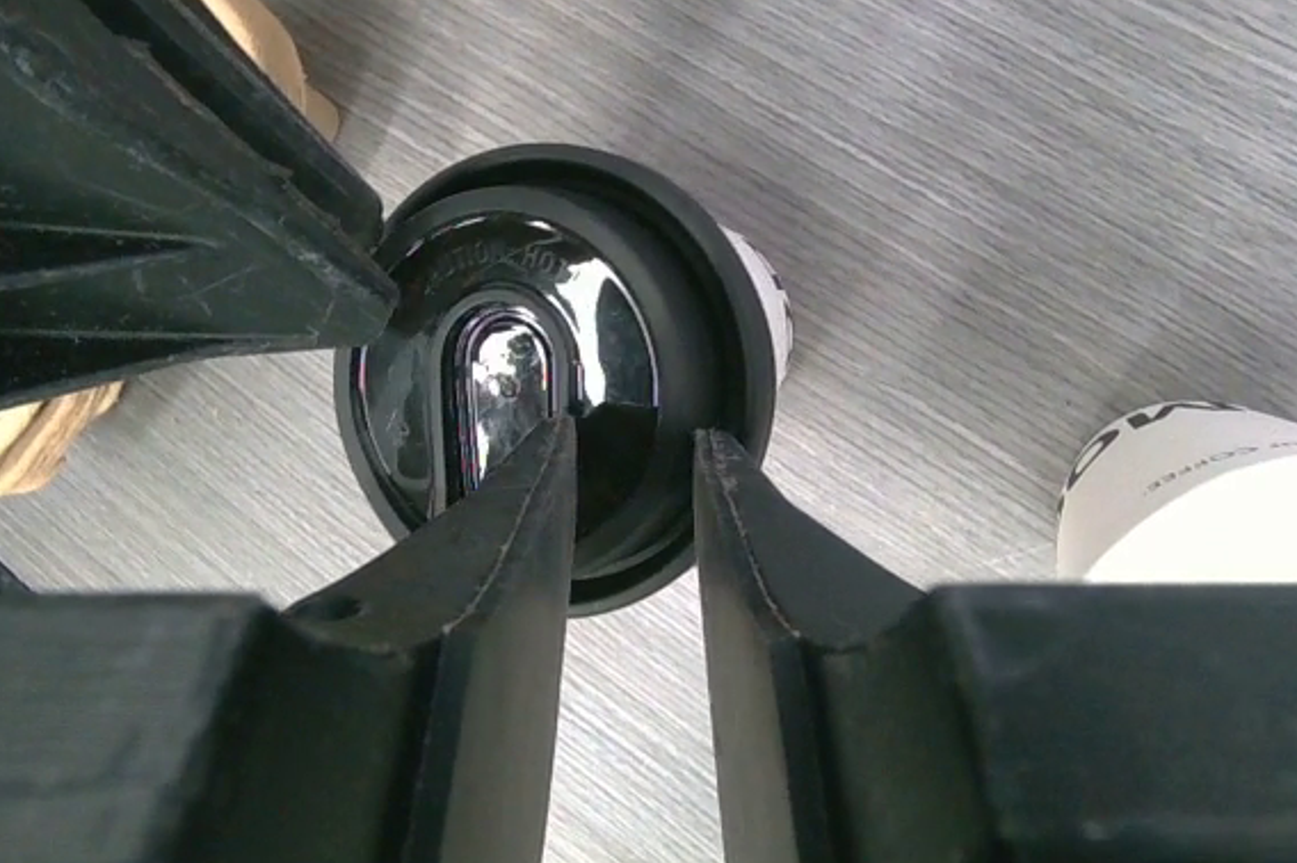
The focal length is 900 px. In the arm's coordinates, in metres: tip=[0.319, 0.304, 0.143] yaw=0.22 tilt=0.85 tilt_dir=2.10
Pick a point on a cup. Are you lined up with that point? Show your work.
Cup: at (1188, 492)
Spot straight below the gripper: (630, 451)
Offset right in the picture ≈ 0.085 m
Offset up in the picture ≈ -0.004 m
Picture right, in the arm's axes = (cos(yaw), sin(yaw)) = (cos(0.22), sin(0.22)) = (0.976, 0.218)
Picture up, in the arm's axes = (-sin(yaw), cos(yaw)) = (-0.218, 0.976)
Move = offset right · picture right + offset up · picture up = 0.085 · (0.976, 0.218) + (-0.004) · (-0.218, 0.976) = (0.084, 0.015) m
Target = tip + move = (0.319, 0.304) + (0.084, 0.015) = (0.403, 0.319) m
Distance to move = √(0.084² + 0.015²) = 0.085 m
Lined up (within 0.02 m)? 0.085 ≥ 0.02, so no
